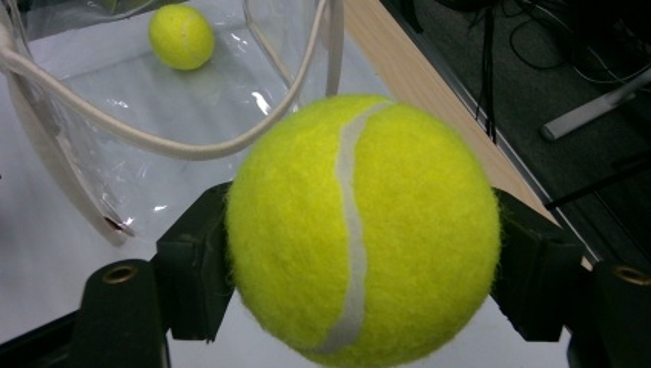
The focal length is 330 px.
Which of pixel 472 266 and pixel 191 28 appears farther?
pixel 191 28

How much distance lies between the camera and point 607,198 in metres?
1.217

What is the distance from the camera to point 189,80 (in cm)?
38.5

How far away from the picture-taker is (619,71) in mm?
1468

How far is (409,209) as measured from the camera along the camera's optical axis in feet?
0.200

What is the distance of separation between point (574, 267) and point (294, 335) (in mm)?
59

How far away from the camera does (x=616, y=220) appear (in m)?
1.191

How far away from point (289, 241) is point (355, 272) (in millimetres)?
13

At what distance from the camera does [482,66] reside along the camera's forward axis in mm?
1385

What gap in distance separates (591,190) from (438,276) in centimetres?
118.3

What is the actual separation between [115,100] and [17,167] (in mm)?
111

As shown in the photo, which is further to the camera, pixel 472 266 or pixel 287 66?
pixel 287 66

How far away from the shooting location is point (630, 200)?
1.227 m

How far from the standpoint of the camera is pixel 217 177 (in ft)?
1.137

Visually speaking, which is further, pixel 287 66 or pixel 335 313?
pixel 287 66

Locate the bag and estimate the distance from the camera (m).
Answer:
(115, 131), 0.130 m

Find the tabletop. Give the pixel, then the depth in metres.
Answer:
(46, 253), 0.298 metres

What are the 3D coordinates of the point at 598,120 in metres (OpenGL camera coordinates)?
(1.115, 0.259, -1.352)

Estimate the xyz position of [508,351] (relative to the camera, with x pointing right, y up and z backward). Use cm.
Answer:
(17.9, -16.4, -32.2)
